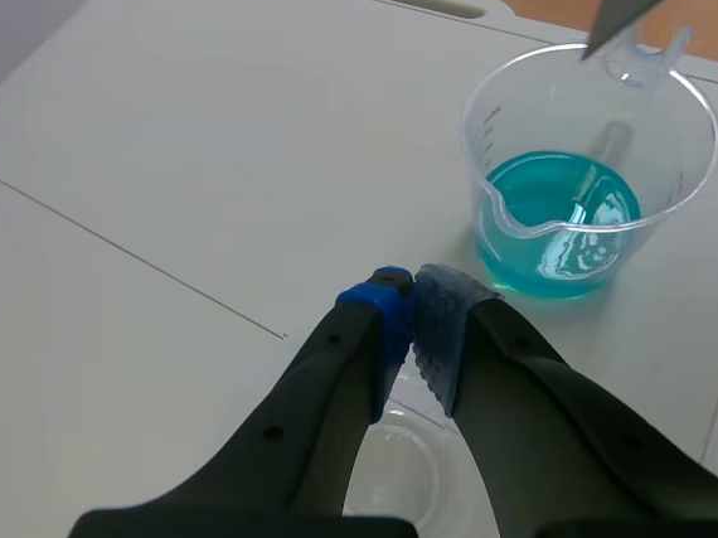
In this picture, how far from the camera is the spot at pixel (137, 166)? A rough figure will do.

349 mm.

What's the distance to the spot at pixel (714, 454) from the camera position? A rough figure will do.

210 mm.

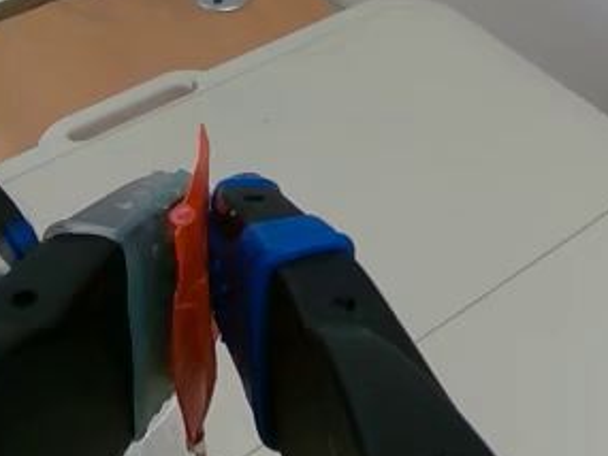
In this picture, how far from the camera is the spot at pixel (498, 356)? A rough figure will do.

488 mm.

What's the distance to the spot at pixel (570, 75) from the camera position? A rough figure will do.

806 mm.

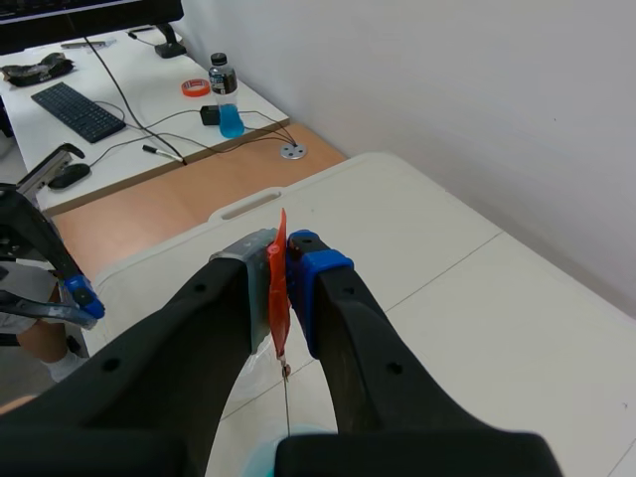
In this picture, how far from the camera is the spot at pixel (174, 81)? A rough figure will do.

1338 mm.

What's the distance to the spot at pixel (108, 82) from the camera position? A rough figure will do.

1333 mm.

